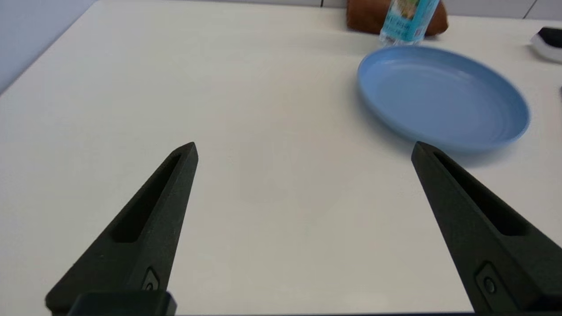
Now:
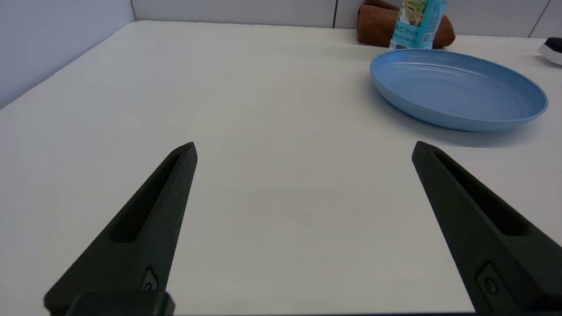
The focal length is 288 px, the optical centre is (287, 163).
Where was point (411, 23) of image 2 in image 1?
[402, 16]
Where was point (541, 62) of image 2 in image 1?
[532, 55]
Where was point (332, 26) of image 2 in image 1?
[320, 4]
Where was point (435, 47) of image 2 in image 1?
[426, 37]
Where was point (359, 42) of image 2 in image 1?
[348, 27]
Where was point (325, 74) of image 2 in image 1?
[310, 75]
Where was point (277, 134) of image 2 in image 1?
[260, 156]
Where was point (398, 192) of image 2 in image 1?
[376, 225]
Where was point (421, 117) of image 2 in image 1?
[405, 135]
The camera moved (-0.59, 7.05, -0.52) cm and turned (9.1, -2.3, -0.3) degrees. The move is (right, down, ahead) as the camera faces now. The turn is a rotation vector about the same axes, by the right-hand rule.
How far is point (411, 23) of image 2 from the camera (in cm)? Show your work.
In image 1: (402, 16)
Lens distortion: small
Corrected for the turn = (402, 16) rotated by (-9.1, 2.3, 0.3) degrees = (408, 68)
Disparity in y = 68 - 23 = 45 px
Pixels from centre = 68 - 163 = -95 px
Depth = (focal length * move down - pixels from centre * move ahead) / disparity = (288 * 7.05 - (-95) * (-0.52)) / 45 = (2030.4 - 49.4) / 45 = 1981 / 45 = 44.0 cm
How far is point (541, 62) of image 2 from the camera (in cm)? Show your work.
In image 1: (532, 55)
Lens distortion: small
Corrected for the turn = (532, 55) rotated by (-9.1, 2.3, 0.3) degrees = (541, 103)
Disparity in y = 103 - 62 = 41 px
Pixels from centre = 103 - 163 = -60 px
Depth = (focal length * move down - pixels from centre * move ahead) / disparity = (288 * 7.05 - (-60) * (-0.52)) / 41 = (2030.4 - 31.2) / 41 = 1999.2 / 41 = 48.8 cm
